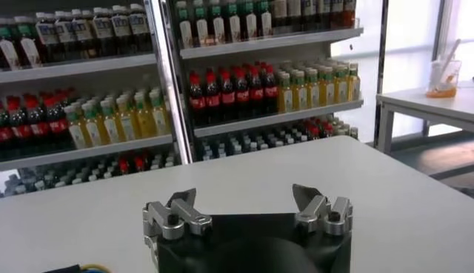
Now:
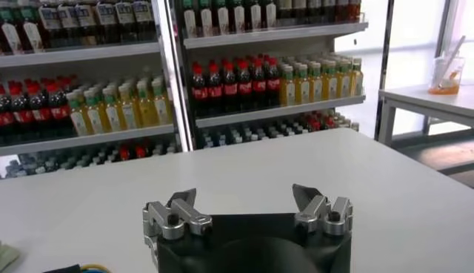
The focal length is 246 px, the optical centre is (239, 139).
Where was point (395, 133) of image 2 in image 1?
[394, 135]
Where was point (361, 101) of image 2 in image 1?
[359, 105]
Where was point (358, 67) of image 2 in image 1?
[354, 72]
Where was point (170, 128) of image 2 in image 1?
[169, 139]
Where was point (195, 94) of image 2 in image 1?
[193, 104]
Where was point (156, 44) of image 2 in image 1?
[153, 56]
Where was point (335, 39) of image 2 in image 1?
[331, 45]
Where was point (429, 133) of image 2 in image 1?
[429, 134]
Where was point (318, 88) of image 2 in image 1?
[316, 94]
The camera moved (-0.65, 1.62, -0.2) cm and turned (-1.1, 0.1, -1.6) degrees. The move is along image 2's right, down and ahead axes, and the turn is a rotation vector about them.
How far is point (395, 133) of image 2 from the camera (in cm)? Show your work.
In image 1: (394, 135)
Lens distortion: small
Without the rotation = (394, 135) rotated by (1.1, -0.1, 1.6) degrees = (394, 135)
Parallax in y = 135 - 133 = 2 px, too small to triangulate
Depth ~ 225.4 cm
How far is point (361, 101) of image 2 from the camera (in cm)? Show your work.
In image 1: (359, 105)
Lens distortion: small
Without the rotation = (359, 105) rotated by (1.1, -0.1, 1.6) degrees = (360, 104)
Parallax in y = 104 - 101 = 3 px, too small to triangulate
Depth ~ 126.7 cm
